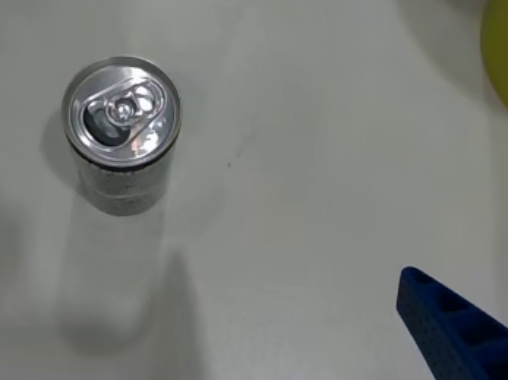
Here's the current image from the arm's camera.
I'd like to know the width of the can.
4.7 cm.
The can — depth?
24.2 cm.
